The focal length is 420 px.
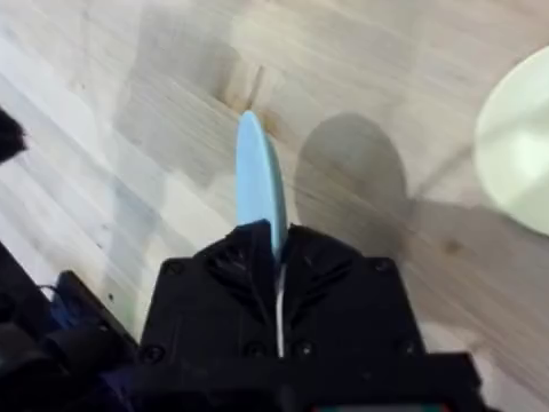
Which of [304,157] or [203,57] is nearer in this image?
[304,157]

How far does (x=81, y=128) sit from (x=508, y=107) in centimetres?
43.1

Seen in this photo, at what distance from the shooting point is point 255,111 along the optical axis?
35.3cm

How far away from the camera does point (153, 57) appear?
40.6cm

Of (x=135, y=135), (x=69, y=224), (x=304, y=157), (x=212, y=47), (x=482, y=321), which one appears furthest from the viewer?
(x=69, y=224)

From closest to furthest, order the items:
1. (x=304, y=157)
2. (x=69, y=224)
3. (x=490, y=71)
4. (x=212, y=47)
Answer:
(x=490, y=71), (x=304, y=157), (x=212, y=47), (x=69, y=224)

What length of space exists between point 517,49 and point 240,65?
20.6 centimetres

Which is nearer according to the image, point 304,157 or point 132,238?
point 304,157

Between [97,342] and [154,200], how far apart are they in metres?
0.17

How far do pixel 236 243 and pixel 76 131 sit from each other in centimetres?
39.8

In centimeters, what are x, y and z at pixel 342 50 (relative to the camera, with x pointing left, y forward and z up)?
(-5.0, 30.6, 11.4)

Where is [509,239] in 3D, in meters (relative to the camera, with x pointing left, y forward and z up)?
(-0.150, 0.267, -0.022)

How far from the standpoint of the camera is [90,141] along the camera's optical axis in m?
0.47

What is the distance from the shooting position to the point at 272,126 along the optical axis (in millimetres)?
346

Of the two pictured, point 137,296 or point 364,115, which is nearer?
point 364,115

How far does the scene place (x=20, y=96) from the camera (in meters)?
0.54

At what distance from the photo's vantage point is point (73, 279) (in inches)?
20.32

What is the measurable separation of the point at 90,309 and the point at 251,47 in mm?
356

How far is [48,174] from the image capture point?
52.7 centimetres

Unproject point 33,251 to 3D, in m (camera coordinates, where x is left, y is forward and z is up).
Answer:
(0.326, 0.567, -0.061)

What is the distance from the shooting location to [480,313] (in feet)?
0.93

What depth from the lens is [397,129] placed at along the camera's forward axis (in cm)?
29.4

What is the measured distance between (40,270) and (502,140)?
22.18 inches
